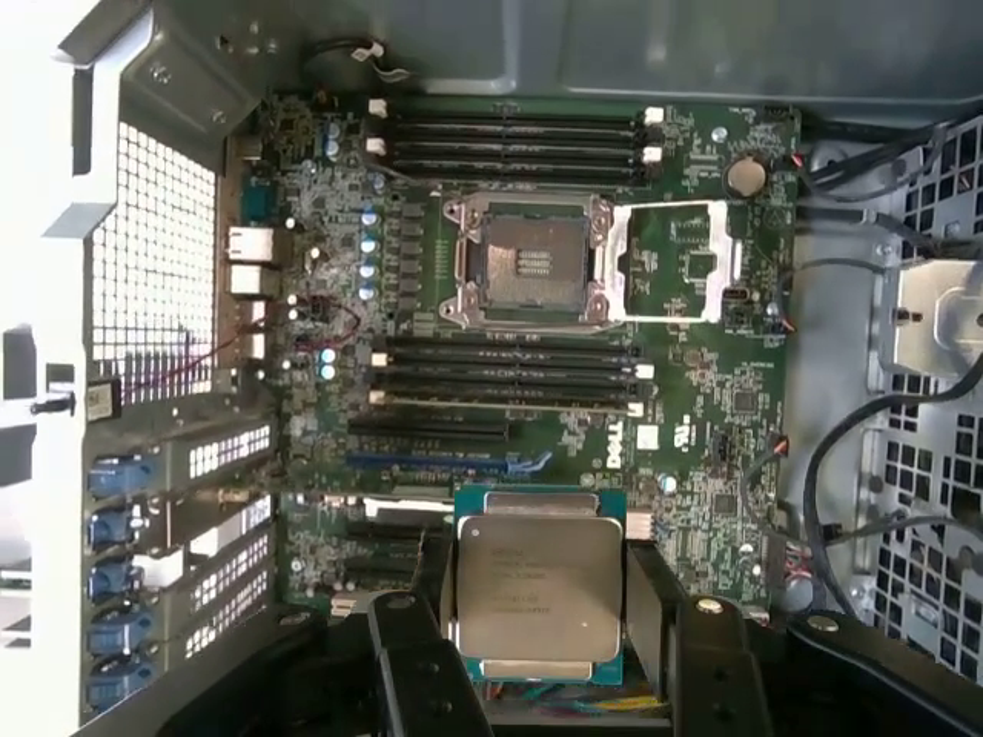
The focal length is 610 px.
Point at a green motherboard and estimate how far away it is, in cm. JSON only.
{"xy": [722, 399], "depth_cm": 34.1}
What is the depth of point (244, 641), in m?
0.096
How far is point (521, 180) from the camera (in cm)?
33.5
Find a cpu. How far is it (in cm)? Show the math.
Pixel: (539, 591)
Endpoints: (532, 680), (538, 487)
Size in the image = √((538 − 532)² + (680 − 487)²) = 193 px
Actual size ≈ 5.0 cm
Depth = focal length × actual size ÷ size in the image = 610 × 5.0 ÷ 193 = 15.8 cm
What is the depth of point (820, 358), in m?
0.353
